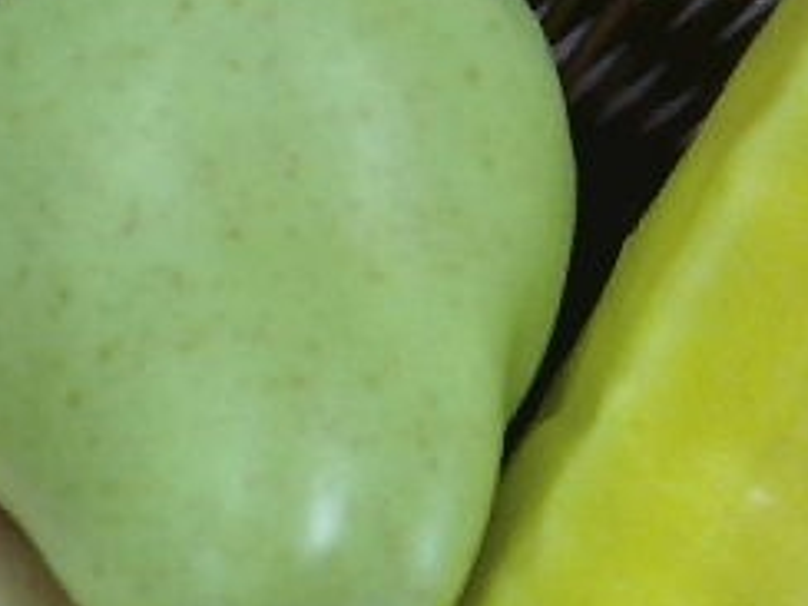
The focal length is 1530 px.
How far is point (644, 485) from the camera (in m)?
0.140
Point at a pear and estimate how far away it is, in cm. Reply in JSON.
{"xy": [230, 183], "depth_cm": 13.5}
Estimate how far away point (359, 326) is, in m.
0.133
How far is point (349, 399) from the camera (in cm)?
13.1
